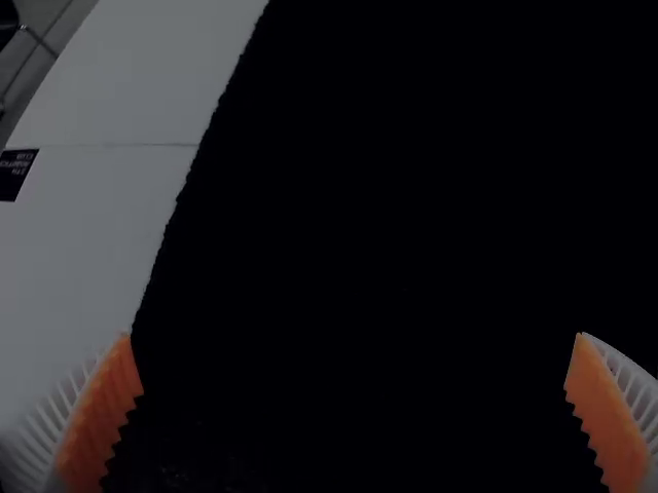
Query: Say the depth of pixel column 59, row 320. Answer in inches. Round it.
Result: 11 inches
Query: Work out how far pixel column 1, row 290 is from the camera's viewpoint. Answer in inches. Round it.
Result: 12 inches
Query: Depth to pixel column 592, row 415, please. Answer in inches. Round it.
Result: 4 inches
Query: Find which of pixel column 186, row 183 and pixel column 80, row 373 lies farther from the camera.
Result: pixel column 186, row 183
